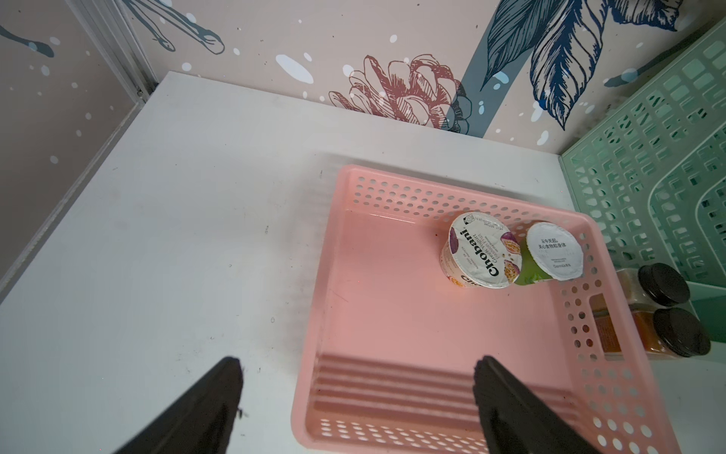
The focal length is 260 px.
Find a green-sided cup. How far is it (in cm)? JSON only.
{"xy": [554, 252], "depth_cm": 31.2}
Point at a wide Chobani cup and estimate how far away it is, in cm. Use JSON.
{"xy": [483, 256], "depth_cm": 30.9}
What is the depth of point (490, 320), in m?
0.33
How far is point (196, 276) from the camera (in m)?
0.30
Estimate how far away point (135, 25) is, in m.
0.40
